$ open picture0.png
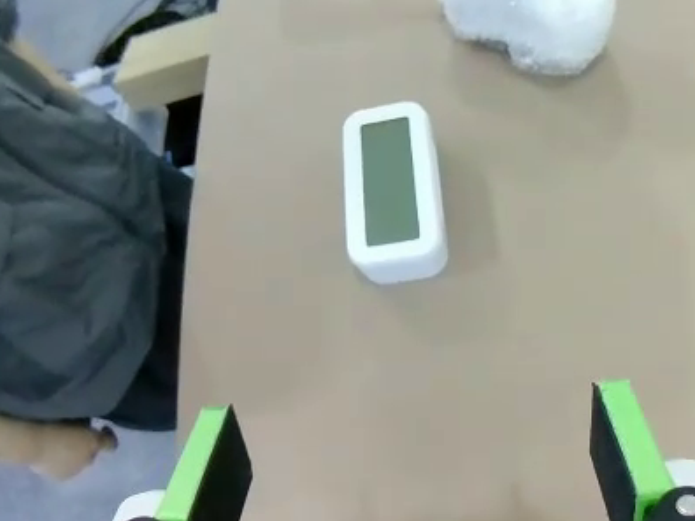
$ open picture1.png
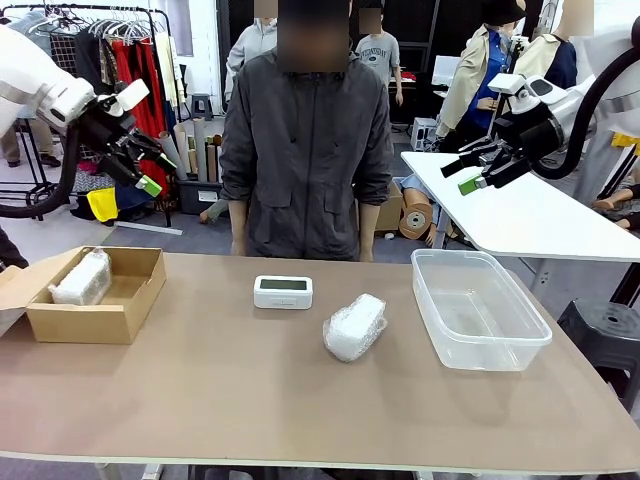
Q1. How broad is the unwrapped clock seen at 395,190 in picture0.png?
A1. about 7.1 centimetres

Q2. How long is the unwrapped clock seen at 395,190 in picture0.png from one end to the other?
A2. about 14.1 centimetres

